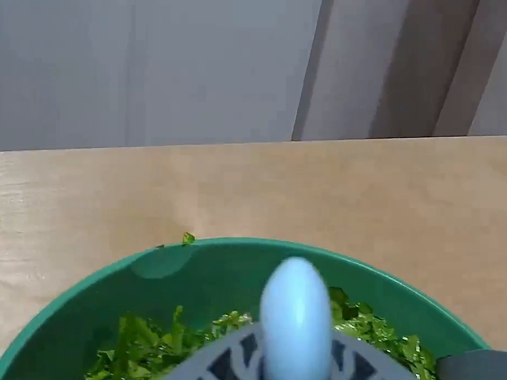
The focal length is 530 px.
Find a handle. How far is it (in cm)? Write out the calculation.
Location: (294, 306)
Endpoints: (263, 346), (332, 338)
Apparent size = √((332 - 263)² + (346 - 338)²) = 69 px
True size ≈ 1.3 cm
Distance = focal length × true size / apparent size = 530 × 1.3 / 69 = 10.0 cm
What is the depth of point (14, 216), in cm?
38.8
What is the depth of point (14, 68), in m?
1.459
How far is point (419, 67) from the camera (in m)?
2.122
